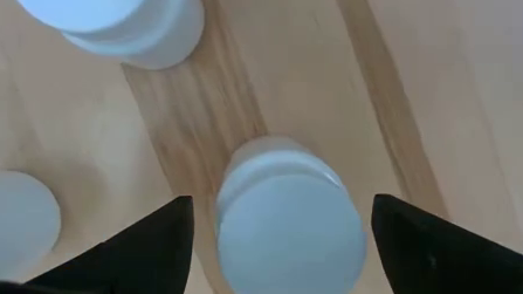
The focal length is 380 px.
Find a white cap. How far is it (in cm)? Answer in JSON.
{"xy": [290, 240], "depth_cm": 8.7}
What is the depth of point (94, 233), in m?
0.16
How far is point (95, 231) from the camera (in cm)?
16.0
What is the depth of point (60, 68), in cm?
15.2
